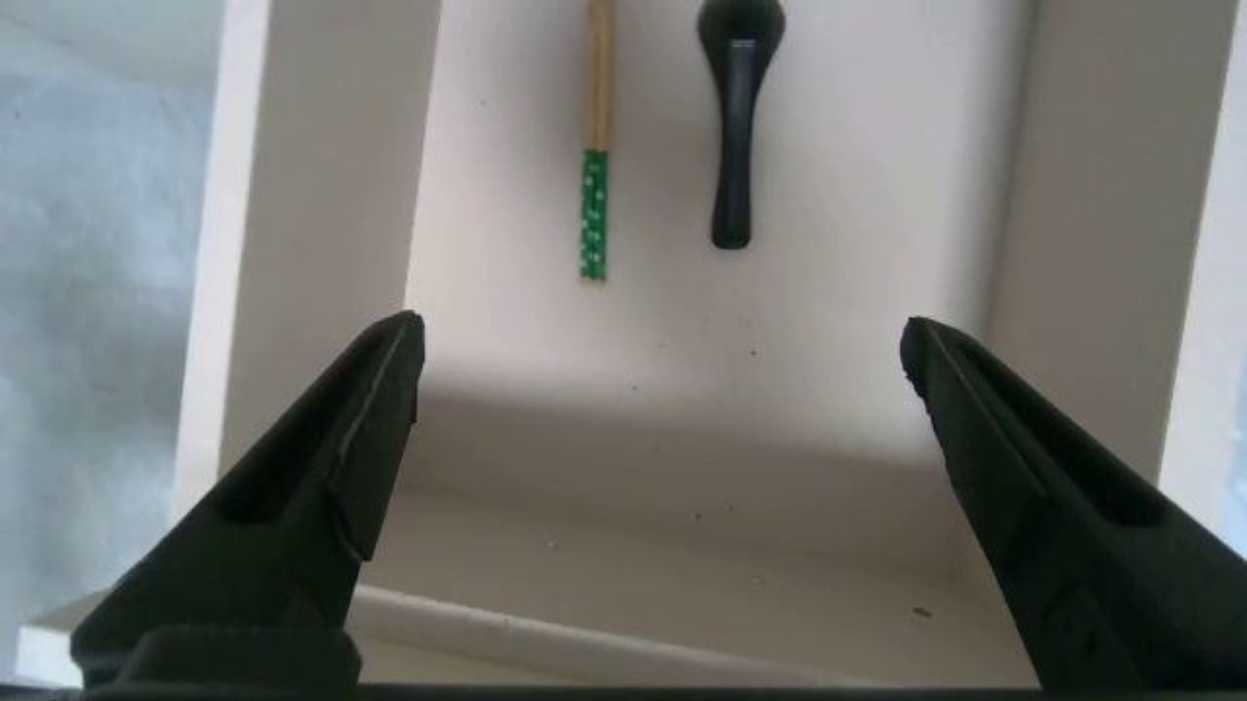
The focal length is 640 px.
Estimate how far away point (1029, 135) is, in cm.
31.2
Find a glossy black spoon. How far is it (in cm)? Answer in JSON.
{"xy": [747, 57], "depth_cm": 33.9}
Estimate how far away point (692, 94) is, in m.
0.37
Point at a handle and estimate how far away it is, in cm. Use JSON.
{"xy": [729, 230], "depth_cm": 34.8}
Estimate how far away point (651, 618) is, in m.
0.25
